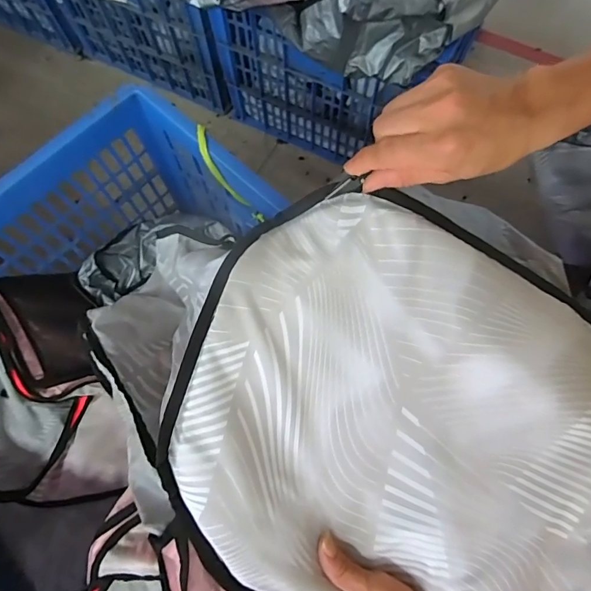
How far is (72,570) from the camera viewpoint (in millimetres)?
808

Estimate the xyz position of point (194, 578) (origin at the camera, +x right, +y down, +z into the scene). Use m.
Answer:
(-0.100, 0.280, 0.428)

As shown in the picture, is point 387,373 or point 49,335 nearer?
point 387,373

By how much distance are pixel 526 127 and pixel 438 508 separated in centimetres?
32.1

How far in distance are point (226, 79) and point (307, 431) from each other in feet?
3.865

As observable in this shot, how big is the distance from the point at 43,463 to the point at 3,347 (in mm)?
218

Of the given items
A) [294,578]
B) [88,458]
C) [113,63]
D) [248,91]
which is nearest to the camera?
[294,578]

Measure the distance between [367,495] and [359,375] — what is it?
0.111 m

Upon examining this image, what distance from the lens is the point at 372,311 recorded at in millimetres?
384

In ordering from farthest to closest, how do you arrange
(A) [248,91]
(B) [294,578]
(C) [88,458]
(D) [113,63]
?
(D) [113,63] > (A) [248,91] > (C) [88,458] > (B) [294,578]

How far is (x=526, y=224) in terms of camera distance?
1130 mm

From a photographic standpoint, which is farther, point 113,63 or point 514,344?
point 113,63

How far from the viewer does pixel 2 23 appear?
149.9 cm

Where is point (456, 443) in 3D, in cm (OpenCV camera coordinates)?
(14.6, 13.5, 39.1)

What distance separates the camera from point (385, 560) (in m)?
0.390

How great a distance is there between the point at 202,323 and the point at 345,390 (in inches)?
5.60

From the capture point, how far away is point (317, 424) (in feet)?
1.285

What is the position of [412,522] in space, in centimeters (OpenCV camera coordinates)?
(10.3, 20.0, 38.1)

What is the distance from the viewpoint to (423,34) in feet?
2.755

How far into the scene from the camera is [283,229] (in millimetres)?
391

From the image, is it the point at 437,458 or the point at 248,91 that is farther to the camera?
the point at 248,91

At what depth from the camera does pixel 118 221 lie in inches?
35.94

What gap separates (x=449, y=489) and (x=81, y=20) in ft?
5.252
